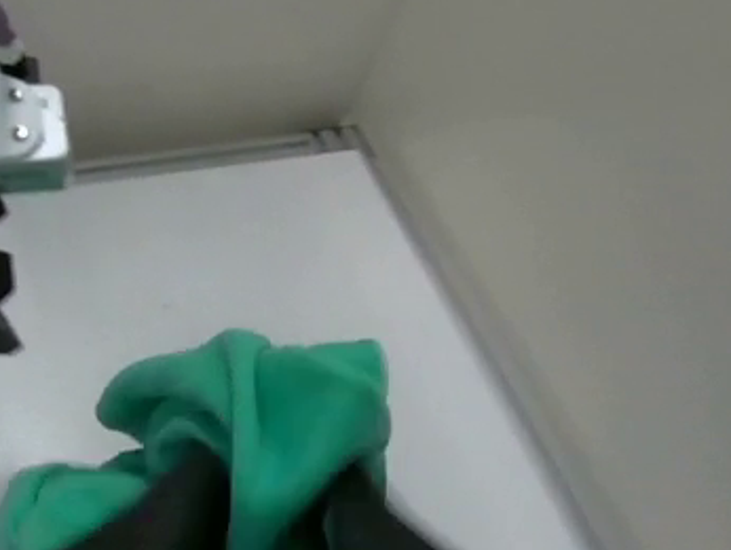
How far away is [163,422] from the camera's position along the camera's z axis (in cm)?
13.4

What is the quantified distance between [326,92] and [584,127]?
0.35 m

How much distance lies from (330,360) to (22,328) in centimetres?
64.6

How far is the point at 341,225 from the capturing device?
0.90 m

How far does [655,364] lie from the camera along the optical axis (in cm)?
69.8

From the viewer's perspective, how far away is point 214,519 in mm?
111

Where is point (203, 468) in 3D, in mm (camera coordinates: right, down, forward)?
(-24, 28, 118)

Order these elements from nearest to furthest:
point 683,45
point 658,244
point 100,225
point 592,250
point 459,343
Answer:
point 683,45 → point 658,244 → point 592,250 → point 100,225 → point 459,343

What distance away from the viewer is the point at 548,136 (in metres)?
0.76

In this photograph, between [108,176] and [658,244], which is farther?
[108,176]

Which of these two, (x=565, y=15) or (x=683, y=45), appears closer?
(x=683, y=45)

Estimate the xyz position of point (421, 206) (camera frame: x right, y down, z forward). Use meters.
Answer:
(0.061, -0.074, 0.940)

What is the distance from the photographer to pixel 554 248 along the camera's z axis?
776 millimetres

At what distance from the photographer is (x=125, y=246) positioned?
0.79m

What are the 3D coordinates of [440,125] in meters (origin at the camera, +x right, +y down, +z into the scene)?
(0.076, -0.153, 0.884)

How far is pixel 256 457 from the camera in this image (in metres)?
0.12

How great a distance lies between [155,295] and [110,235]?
0.08m

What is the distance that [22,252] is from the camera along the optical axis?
74.6cm

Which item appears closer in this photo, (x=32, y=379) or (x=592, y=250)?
(x=32, y=379)

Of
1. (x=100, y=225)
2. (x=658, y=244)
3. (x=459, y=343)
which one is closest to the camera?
(x=658, y=244)

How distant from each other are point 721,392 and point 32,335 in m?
0.57

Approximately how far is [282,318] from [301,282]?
50mm

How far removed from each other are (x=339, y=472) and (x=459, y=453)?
684 millimetres
